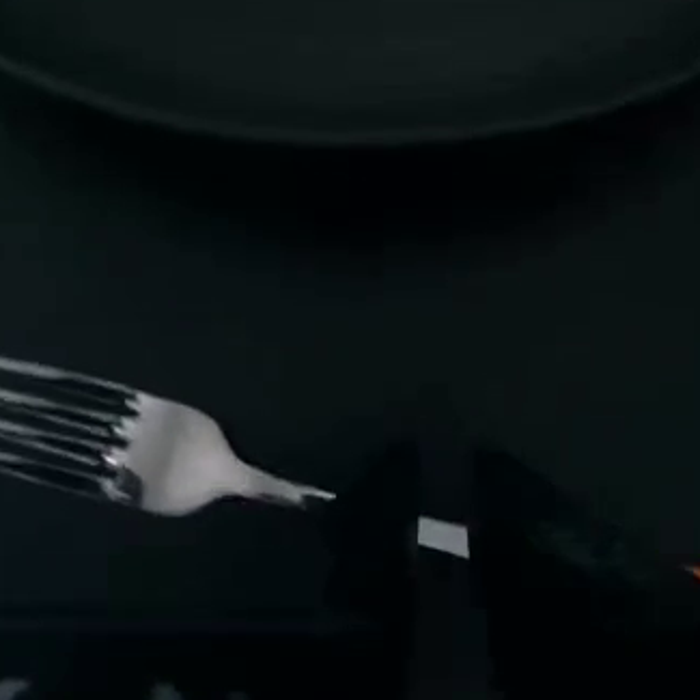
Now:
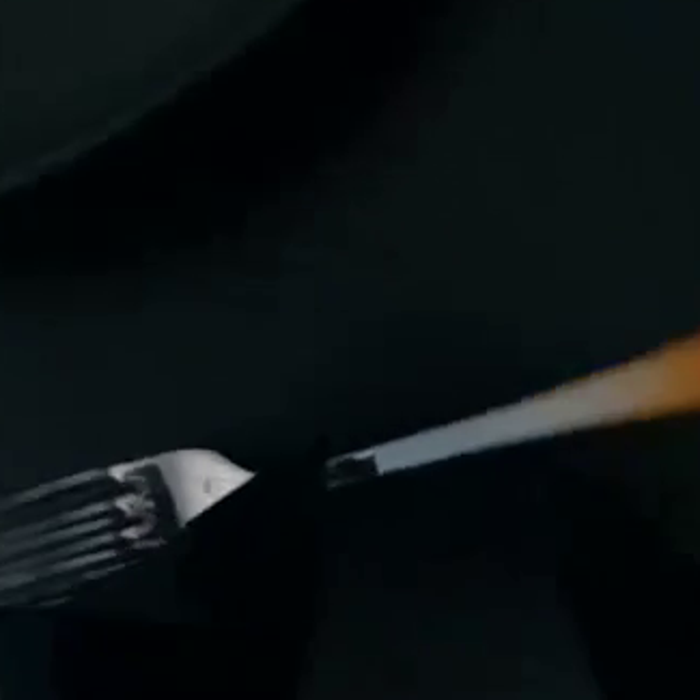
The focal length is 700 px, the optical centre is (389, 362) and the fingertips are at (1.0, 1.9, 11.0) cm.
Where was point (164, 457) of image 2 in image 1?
[172, 405]
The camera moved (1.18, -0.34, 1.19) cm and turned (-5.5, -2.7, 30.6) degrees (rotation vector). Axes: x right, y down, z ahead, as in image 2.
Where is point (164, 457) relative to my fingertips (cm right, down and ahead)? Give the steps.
In image 1: (172, 405)
Lens distortion: small
With the camera's turn undone = (172, 405) rotated by (5.5, 2.7, -30.6) degrees = (241, 435)
Disparity in x = 241 - 164 = 77 px
Pixels from centre = 241 - 389 = -148 px
Depth = (focal length × move right - pixels from centre × move ahead) / disparity = (700 × 1.18 - (-148) × 1.19) / 77 = (826 - (-176.12)) / 77 = 1002.12 / 77 = 13.0 cm
Right of the camera = (x - centre x) × depth / focal length = (164 - 389) × 13.0 / 700 = -4.2 cm
Down from the camera = (y - centre y) × depth / focal length = (457 - 362) × 13.0 / 700 = 1.8 cm
Offset = (right, down, depth) - fingertips = (-4.2, 1.8, 13.0) - (1.0, 1.9, 11.0) = (-5.2, -0.1, 2.0) cm
Would closing now pinch that exact spot? no
